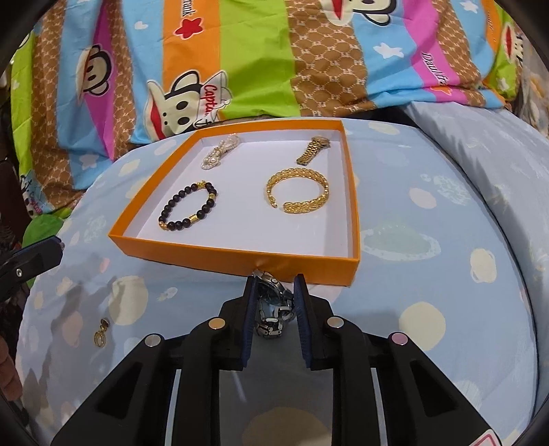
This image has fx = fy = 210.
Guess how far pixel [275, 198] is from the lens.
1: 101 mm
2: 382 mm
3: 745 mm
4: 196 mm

4

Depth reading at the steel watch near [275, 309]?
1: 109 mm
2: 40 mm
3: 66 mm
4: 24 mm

1

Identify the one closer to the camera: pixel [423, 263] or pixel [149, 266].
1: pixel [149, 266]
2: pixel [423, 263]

2

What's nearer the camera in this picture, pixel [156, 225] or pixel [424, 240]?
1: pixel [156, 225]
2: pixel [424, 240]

2

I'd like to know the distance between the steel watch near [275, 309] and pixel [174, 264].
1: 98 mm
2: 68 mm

1

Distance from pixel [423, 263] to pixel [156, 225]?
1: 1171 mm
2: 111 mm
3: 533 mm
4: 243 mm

4

